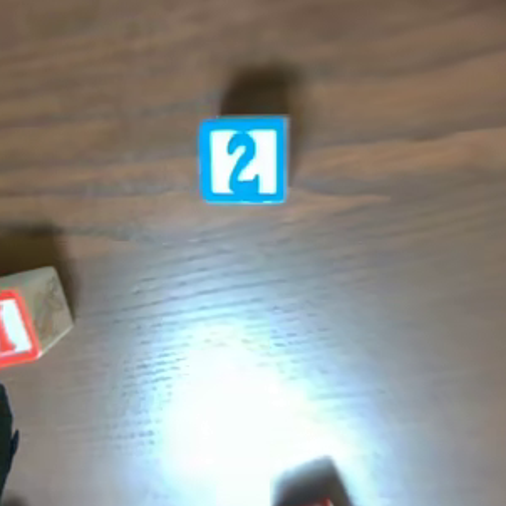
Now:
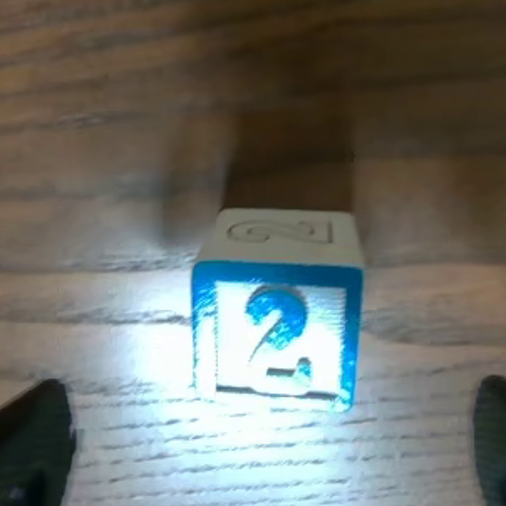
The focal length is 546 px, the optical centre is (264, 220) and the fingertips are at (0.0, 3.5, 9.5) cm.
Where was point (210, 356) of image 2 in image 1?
[208, 176]
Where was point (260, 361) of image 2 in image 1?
[234, 177]
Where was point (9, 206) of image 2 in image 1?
[96, 123]
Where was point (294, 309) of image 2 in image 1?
[250, 146]
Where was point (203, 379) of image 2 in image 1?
[206, 191]
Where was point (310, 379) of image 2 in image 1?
[260, 186]
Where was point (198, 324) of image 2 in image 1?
[201, 157]
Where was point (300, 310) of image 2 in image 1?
[253, 147]
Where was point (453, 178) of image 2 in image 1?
[339, 94]
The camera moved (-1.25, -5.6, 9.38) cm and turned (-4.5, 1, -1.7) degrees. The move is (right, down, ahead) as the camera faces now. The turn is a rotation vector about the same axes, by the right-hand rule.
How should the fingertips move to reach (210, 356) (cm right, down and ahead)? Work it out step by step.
Match in image 1: (208, 176)
Lens distortion: small
Corrected for the turn = (208, 176) rotated by (4.5, -1, 1.7) degrees = (200, 131)
Parallax in y = 131 - 356 = -225 px
Pixels from centre = 131 - 220 = -89 px
Depth = (focal length * move down - pixels from centre * move ahead) / parallax = (546 * (-5.6) - (-89) * 9.38) / (-225) = (-3057.6 - (-834.82)) / (-225) = -2222.78 / (-225) = 9.9 cm
Right of the camera = (x - centre x) * depth / focal length = (210 - 264) * 9.9 / 546 = -1.0 cm
Down from the camera = (y - centre y) * depth / focal length = (356 - 220) * 9.9 / 546 = 2.5 cm
Offset = (right, down, depth) - fingertips = (-1.0, 2.5, 9.9) - (0.0, 3.5, 9.5) = (-1.0, -1.0, 0.4) cm
Between the fingers? maybe
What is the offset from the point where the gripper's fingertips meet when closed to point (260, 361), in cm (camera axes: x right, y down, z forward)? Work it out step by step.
Match in image 1: (234, 177)
Lens distortion: small
Corrected for the turn = (234, 177) rotated by (4.5, -1, 1.7) degrees = (226, 132)
Parallax in y = 132 - 361 = -229 px
Pixels from centre = 132 - 220 = -88 px
Depth = (focal length * move down - pixels from centre * move ahead) / parallax = (546 * (-5.6) - (-88) * 9.38) / (-229) = (-3057.6 - (-825.44)) / (-229) = -2232.16 / (-229) = 9.7 cm
Right of the camera = (x - centre x) * depth / focal length = (260 - 264) * 9.7 / 546 = -0.1 cm
Down from the camera = (y - centre y) * depth / focal length = (361 - 220) * 9.7 / 546 = 2.5 cm
Offset = (right, down, depth) - fingertips = (-0.1, 2.5, 9.7) - (0.0, 3.5, 9.5) = (-0.1, -1.0, 0.2) cm
Between the fingers? maybe
